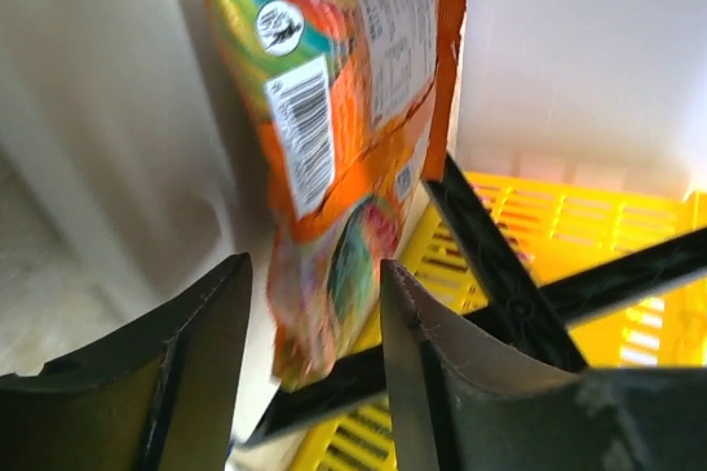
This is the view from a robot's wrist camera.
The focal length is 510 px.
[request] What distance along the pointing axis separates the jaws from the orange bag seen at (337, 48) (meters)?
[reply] 0.025 m
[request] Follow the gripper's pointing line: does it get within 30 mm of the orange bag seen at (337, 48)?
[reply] no
